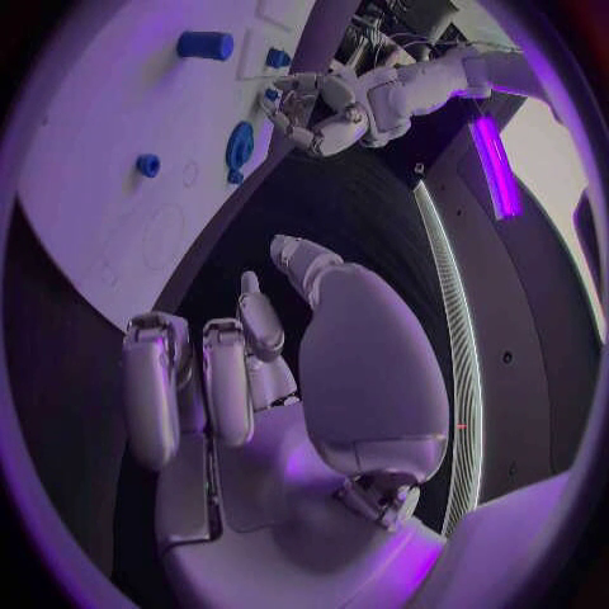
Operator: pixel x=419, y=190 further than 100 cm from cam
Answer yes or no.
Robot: Yes
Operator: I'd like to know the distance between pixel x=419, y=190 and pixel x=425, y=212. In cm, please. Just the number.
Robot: 44.3
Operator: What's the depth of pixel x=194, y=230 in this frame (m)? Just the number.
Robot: 0.209
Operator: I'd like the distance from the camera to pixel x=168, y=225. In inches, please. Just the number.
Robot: 5.8
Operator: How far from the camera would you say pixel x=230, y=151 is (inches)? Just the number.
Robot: 7.5
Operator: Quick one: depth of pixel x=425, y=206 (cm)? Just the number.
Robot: 214.0
